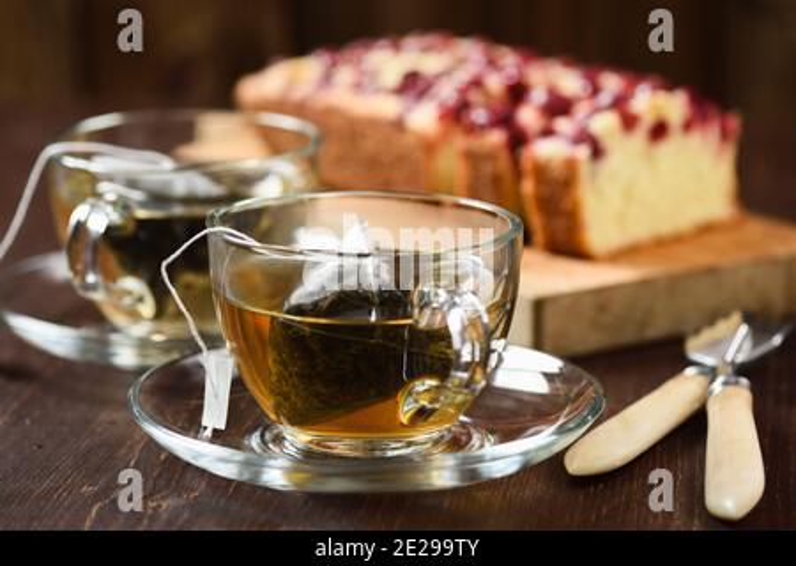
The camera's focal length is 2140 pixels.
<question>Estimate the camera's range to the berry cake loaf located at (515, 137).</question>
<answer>34.9 in</answer>
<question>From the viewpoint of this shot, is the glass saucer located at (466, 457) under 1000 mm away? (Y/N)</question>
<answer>Y</answer>
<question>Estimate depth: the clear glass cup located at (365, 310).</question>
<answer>24.3 in</answer>
